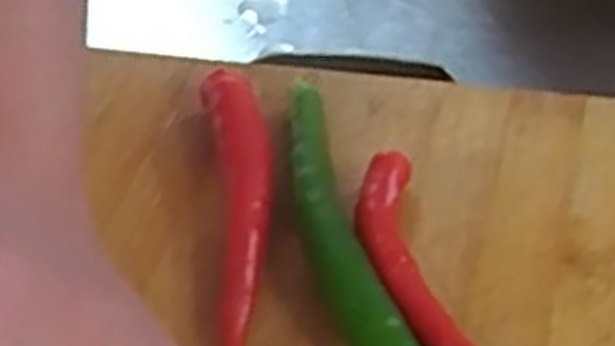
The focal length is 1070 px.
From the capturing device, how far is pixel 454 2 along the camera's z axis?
0.372 meters

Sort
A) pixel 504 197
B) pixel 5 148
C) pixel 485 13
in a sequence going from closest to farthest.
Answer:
pixel 5 148 < pixel 504 197 < pixel 485 13

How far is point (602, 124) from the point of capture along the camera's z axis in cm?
28.0

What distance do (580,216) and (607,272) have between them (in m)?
0.019

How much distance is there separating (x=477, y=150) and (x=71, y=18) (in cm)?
10.7

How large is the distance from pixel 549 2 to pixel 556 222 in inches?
5.59

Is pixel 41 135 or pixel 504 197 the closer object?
pixel 41 135

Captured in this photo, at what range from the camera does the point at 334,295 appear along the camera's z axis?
0.781 ft

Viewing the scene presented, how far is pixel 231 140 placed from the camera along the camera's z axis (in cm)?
27.4

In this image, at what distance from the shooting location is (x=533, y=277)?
0.244 meters

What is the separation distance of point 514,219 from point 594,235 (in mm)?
19

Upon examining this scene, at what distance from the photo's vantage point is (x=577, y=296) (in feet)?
0.785

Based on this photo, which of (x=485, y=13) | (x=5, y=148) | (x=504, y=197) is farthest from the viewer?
(x=485, y=13)

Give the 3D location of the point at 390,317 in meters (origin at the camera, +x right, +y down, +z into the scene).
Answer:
(0.018, 0.031, 0.225)

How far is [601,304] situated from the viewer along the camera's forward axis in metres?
0.236

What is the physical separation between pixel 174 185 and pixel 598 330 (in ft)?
0.376

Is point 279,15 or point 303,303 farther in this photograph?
point 279,15

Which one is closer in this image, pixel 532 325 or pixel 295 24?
pixel 532 325

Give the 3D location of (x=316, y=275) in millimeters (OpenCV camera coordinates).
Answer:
(2, 24, 244)

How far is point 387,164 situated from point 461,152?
0.029 meters

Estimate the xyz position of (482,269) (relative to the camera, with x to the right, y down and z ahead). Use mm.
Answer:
(41, 23, 248)

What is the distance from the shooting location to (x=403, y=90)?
299 mm

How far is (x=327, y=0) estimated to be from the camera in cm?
37.7
